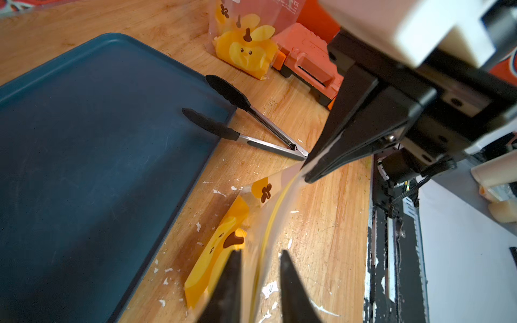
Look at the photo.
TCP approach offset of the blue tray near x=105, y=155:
155 millimetres.
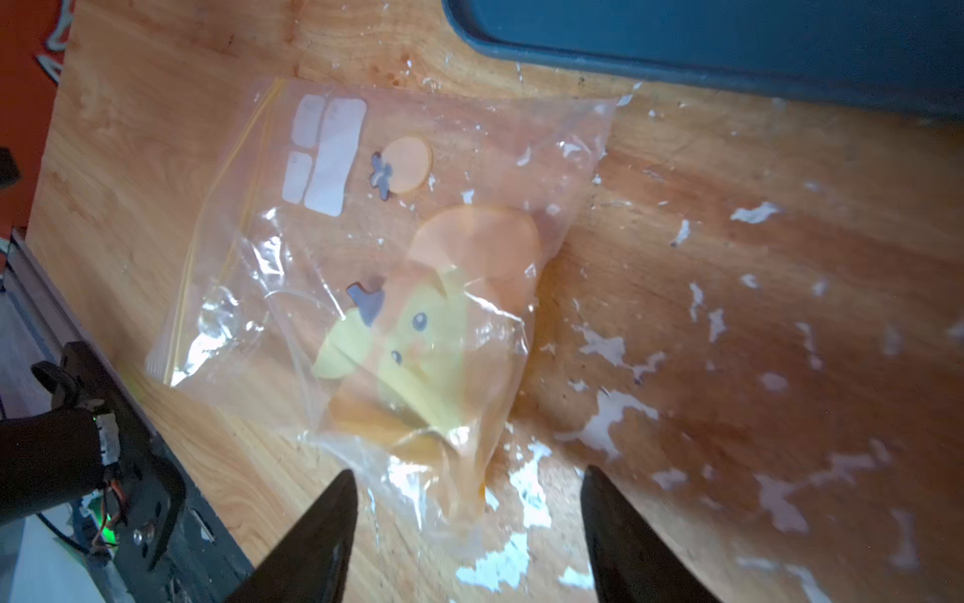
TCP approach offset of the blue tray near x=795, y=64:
60 millimetres.
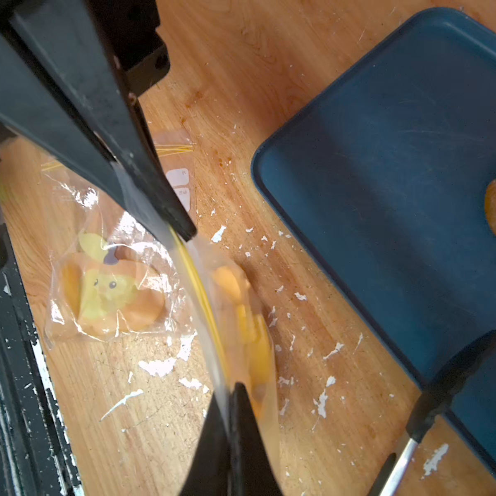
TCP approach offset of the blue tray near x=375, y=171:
214 millimetres.
